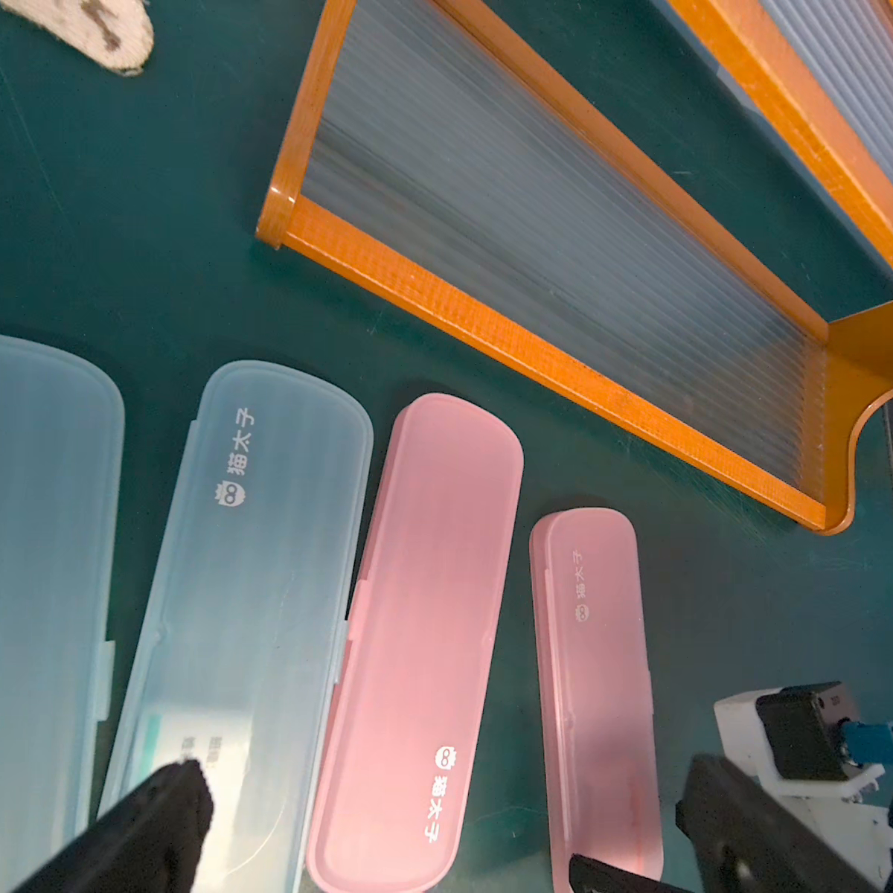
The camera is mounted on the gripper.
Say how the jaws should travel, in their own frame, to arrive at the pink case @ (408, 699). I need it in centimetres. left by 1.8 cm / down by 9.8 cm / forward by 9.9 cm
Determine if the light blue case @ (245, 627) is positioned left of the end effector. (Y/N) Y
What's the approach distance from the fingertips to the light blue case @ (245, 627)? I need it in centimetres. roughly 8.9 cm
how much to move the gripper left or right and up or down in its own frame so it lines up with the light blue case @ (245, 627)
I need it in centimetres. left by 7.9 cm / down by 4.9 cm
